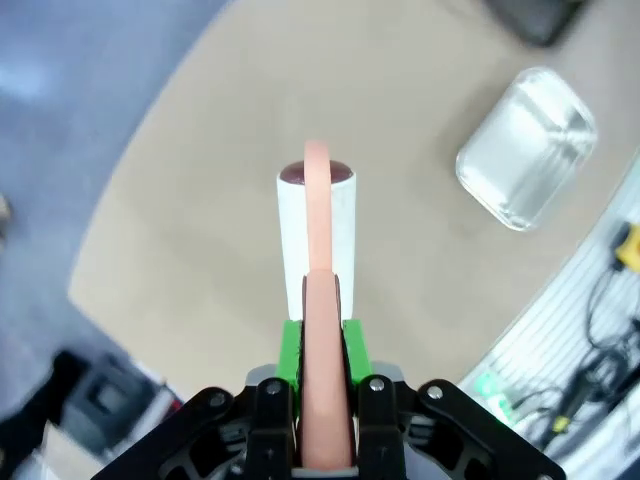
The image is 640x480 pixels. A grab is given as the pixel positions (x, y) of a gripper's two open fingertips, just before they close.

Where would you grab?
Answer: [[453, 193], [477, 184]]

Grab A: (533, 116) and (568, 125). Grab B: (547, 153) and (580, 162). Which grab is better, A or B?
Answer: B

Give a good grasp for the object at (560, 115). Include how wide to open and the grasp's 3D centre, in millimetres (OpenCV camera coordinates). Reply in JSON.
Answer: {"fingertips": [[542, 157], [580, 168]], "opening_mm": 65, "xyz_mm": [315, -107, 388]}

